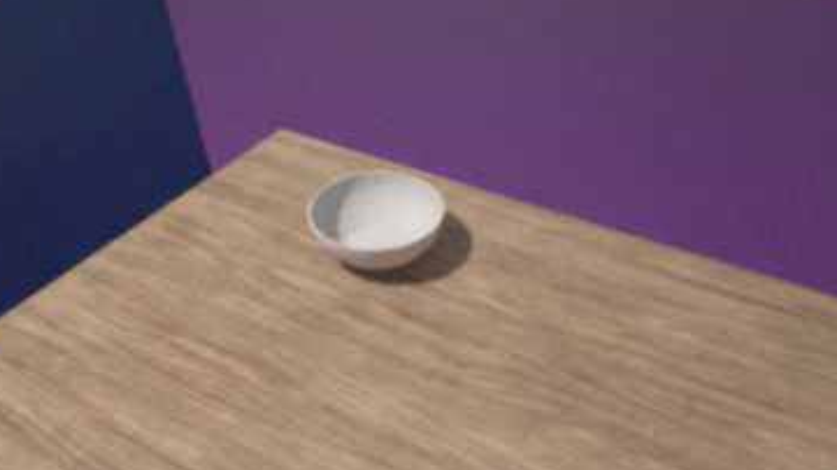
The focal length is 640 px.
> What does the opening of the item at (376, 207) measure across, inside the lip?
160mm
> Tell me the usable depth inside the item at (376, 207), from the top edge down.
58mm
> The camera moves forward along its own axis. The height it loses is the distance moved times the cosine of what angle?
52 degrees
